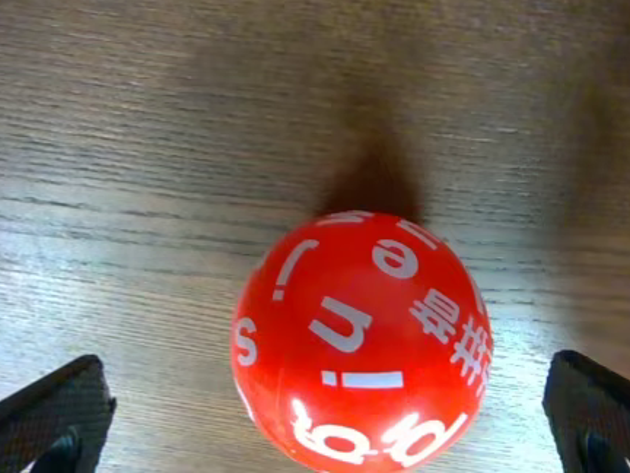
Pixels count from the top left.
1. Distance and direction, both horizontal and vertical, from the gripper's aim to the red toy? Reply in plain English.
Go 0.7 centimetres to the right and 0.6 centimetres up.
